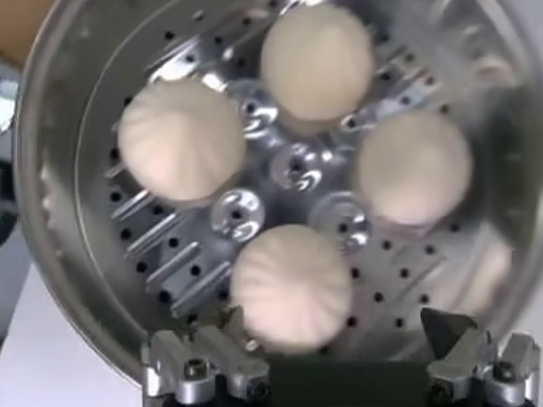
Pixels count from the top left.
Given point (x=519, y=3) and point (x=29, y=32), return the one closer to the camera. Point (x=519, y=3) is closest.
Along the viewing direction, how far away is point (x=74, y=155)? That's 11.9 inches.
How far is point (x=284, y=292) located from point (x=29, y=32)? Close to 51.2 inches.
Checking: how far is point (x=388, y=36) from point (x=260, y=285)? Close to 8.2 inches.
